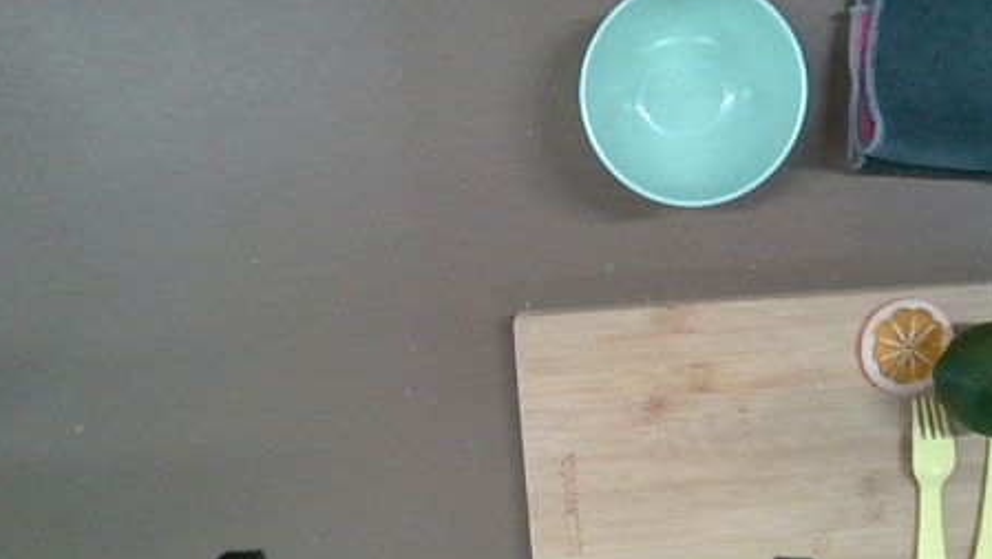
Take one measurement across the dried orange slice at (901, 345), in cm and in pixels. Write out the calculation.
Actual span ≈ 5.8 cm
Edge pixels: (882, 388), (922, 300)
Apparent span = √((922 - 882)² + (388 - 300)²) = 97 px
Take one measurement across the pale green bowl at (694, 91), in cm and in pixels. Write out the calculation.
Actual span ≈ 11.8 cm
Edge pixels: (598, 154), (787, 28)
Apparent span = √((787 - 598)² + (154 - 28)²) = 227 px
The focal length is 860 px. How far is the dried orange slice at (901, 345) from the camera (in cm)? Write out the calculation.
Distance = focal length × actual span / apparent span = 860 × 5.8 / 97 = 51.4 cm
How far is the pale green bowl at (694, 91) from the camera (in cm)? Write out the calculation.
Distance = focal length × actual span / apparent span = 860 × 11.8 / 227 = 44.7 cm
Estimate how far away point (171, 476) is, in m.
0.536
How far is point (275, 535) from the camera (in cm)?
54.3
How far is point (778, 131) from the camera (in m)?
0.457
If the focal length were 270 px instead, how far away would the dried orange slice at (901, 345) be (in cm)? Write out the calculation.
Distance = focal length × actual span / apparent span = 270 × 5.8 / 97 = 16.1 cm
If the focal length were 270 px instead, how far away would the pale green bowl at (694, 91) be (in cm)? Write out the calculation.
Distance = focal length × actual span / apparent span = 270 × 11.8 / 227 = 14.0 cm
